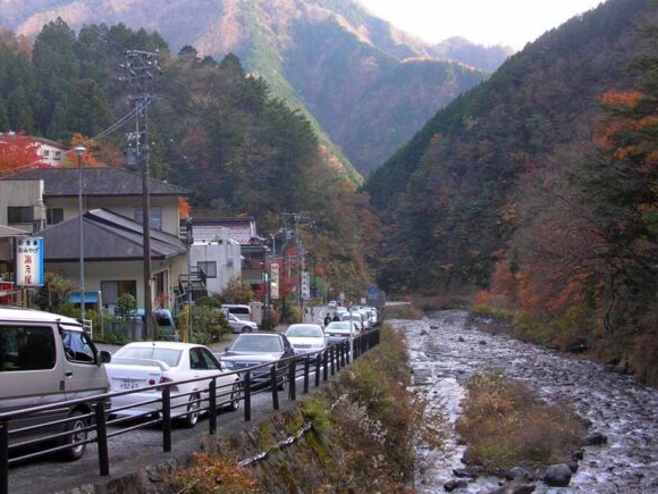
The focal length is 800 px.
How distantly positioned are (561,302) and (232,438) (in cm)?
3891

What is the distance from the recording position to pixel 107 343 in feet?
110

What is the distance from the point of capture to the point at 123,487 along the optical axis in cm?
713

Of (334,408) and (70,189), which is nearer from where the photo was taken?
(334,408)

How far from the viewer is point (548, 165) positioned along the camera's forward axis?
73.6 m

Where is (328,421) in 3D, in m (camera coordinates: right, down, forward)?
(-0.02, 3.03, 14.05)

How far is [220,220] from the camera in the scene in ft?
242

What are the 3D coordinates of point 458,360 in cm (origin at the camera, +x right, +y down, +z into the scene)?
(698, 610, 4378)

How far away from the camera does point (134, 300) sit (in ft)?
122

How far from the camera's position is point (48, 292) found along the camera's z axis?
106 ft

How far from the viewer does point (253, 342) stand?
20.6 metres

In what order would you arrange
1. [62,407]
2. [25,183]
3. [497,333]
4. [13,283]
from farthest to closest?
[497,333] → [25,183] → [13,283] → [62,407]

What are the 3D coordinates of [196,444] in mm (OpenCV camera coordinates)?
(-1538, 2291, 9346)

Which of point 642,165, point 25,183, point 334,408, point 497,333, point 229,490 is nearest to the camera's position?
point 229,490

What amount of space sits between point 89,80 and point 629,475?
223 ft

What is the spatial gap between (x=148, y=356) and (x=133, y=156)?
54.0 ft

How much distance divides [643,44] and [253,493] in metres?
74.2

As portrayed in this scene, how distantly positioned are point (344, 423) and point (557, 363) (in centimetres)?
2768

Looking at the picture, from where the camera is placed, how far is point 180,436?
10549 mm

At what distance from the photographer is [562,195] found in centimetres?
4450

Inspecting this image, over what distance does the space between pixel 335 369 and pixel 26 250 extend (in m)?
10.1

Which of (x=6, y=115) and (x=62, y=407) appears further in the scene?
(x=6, y=115)

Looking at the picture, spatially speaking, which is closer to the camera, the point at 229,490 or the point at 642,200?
the point at 229,490
